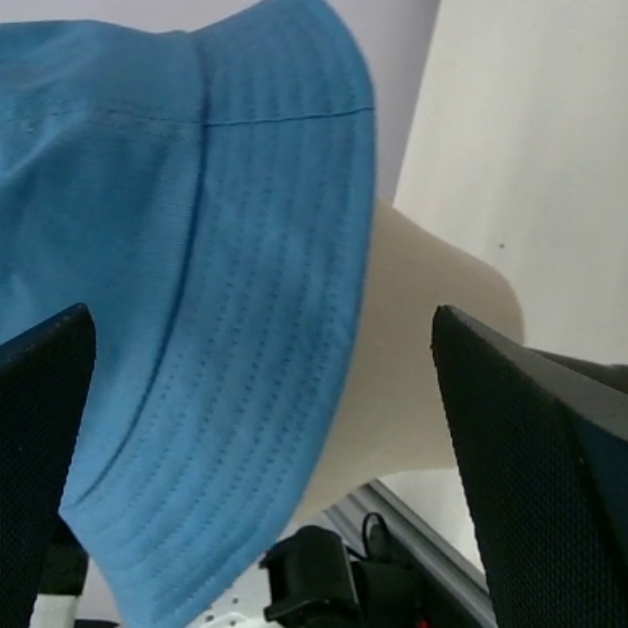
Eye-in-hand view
Compute the lateral displacement of the hat near column 174, row 181 from the center of the fingertips. Measure in cm. Round it. Format: JSON Positive means right. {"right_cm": -3}
Compute the depth of the brim near column 218, row 457 in camera coordinates. Measure in cm. Round it. Format: JSON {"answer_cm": 19}
Where's the brim near column 218, row 457 relative to the claw, left or right? Format: JSON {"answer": "left"}
